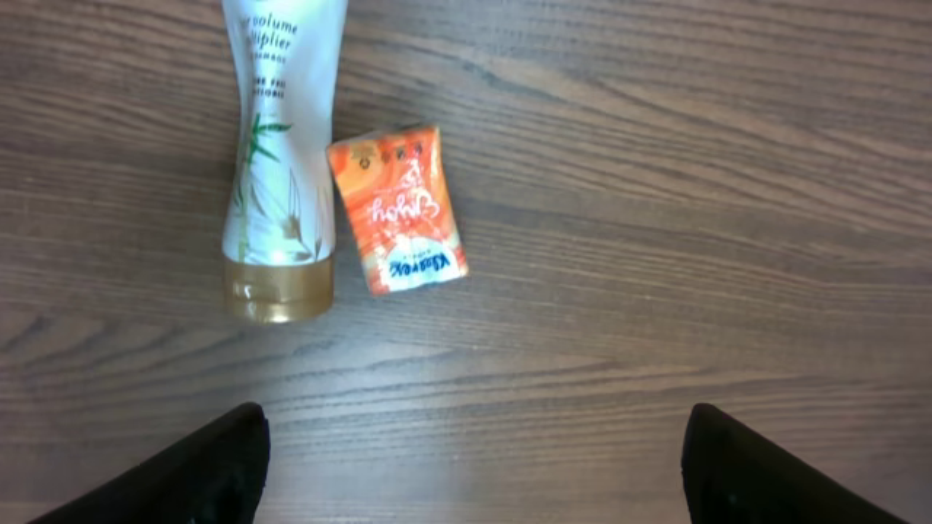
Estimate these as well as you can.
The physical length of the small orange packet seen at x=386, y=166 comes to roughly 7.5 cm.
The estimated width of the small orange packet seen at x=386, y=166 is 4.6 cm.
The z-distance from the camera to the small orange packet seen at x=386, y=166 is 21.2 cm.
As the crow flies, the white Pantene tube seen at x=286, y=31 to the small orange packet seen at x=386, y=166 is 6.6 cm.
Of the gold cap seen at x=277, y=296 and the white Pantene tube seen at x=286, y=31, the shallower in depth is the white Pantene tube.
